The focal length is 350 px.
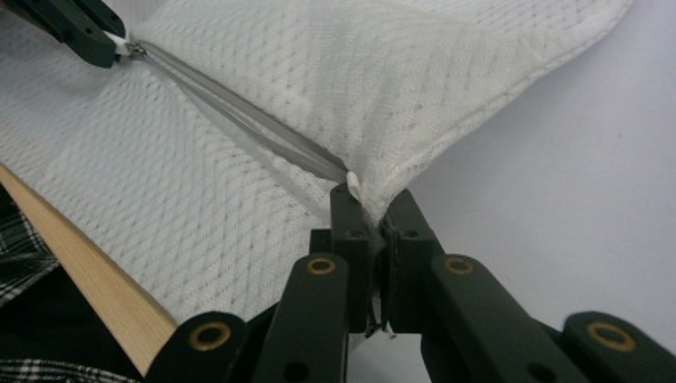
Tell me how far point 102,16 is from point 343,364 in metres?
0.225

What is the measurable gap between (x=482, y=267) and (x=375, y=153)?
0.051m

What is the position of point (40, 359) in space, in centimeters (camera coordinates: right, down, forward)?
(-18.1, 10.2, 21.1)

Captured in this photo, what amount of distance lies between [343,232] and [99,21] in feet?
0.650

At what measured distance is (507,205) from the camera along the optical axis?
150 millimetres

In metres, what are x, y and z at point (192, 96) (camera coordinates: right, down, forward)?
(-0.081, -0.054, 0.192)

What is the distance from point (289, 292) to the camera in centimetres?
6.5

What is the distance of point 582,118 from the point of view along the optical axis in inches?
6.25

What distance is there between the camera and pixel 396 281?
0.257 ft

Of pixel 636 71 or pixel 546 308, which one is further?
pixel 636 71

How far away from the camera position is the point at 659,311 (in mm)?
125

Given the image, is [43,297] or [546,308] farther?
[43,297]

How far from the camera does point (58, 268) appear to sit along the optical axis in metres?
0.252

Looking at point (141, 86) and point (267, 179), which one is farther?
point (141, 86)

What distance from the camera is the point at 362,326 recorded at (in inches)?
3.08

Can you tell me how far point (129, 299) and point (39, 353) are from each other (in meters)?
0.103

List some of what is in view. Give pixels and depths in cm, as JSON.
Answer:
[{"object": "zipper", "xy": [241, 117], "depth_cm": 17.3}]

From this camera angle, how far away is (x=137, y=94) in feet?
0.681
